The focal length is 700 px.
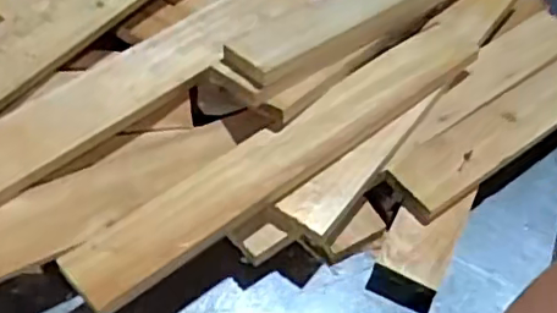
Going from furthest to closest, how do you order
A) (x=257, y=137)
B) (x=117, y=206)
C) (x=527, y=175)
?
1. (x=527, y=175)
2. (x=257, y=137)
3. (x=117, y=206)

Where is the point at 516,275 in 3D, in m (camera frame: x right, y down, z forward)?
(0.254, 0.127, 0.727)

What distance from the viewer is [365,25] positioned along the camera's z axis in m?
0.80

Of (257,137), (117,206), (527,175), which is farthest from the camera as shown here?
(527,175)

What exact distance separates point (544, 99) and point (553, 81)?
3.5 cm

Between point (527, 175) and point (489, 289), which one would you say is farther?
point (527, 175)

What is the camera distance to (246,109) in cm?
73.9

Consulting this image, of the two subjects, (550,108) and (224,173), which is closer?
(224,173)

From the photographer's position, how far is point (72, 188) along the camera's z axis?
66.3cm

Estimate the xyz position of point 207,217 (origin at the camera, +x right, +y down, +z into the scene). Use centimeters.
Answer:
(-6.8, 5.8, 66.6)

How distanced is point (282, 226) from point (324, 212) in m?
0.04

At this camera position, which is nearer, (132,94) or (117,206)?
(117,206)

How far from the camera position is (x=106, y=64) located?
75.1cm

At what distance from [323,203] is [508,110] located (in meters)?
0.27

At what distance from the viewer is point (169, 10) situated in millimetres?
846

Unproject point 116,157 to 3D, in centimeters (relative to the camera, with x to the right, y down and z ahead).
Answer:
(-16.2, 0.1, 70.8)

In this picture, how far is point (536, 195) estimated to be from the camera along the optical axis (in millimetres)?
797

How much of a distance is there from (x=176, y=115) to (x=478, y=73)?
36.0cm

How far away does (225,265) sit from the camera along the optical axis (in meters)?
0.70

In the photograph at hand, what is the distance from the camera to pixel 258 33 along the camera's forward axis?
2.527 feet

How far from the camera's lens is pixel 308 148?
2.384ft

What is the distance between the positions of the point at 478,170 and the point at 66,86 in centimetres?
44.5

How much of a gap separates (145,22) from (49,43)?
0.406ft
